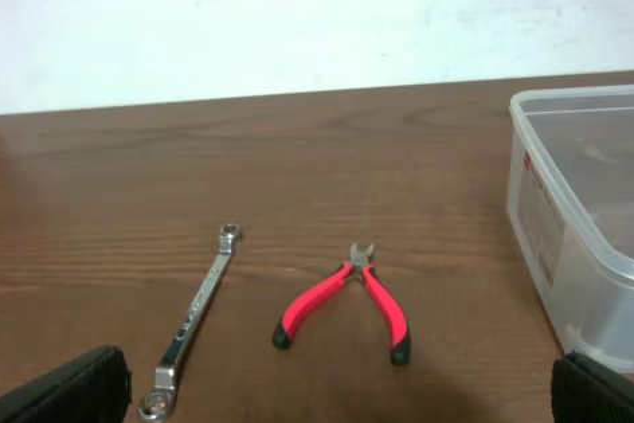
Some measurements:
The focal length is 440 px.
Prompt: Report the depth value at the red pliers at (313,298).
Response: 29.9 centimeters from the camera.

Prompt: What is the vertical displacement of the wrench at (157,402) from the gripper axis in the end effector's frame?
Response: Jog 13.7 centimeters down.

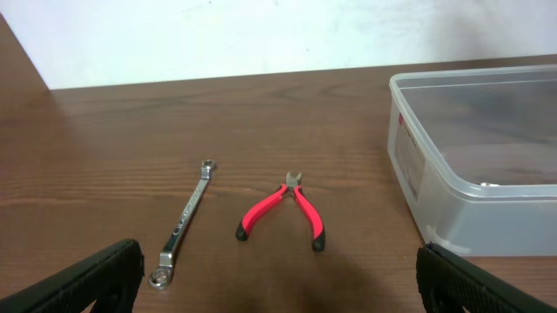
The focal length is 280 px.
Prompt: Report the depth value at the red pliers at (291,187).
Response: 32.9 centimeters from the camera.

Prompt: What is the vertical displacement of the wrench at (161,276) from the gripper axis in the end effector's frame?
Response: Jog 13.8 centimeters down.

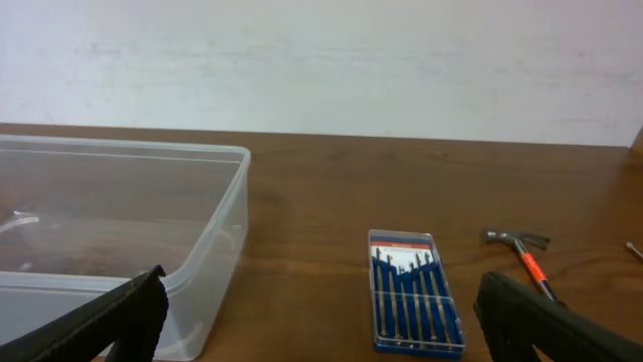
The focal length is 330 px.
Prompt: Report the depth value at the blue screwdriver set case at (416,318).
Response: 26.9 centimeters from the camera.

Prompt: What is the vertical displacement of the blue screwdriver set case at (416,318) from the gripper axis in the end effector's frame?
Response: Jog 14.5 centimeters down.

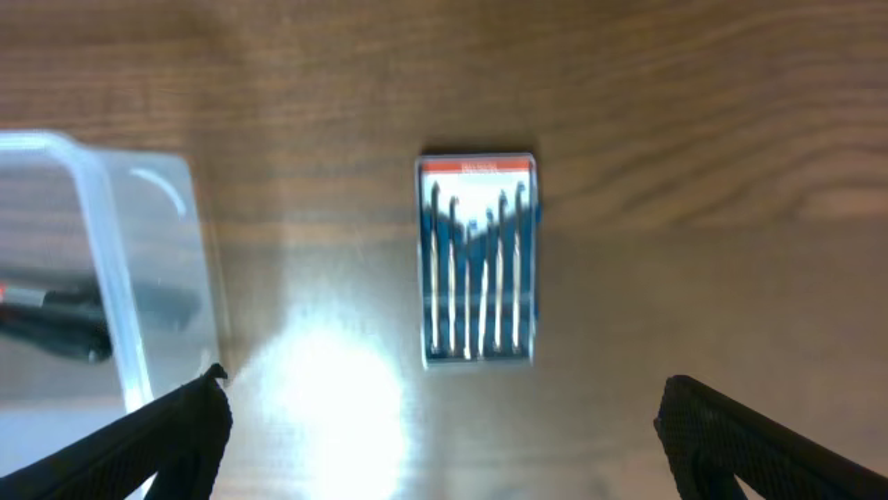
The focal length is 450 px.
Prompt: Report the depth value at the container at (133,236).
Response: 27.8 centimeters from the camera.

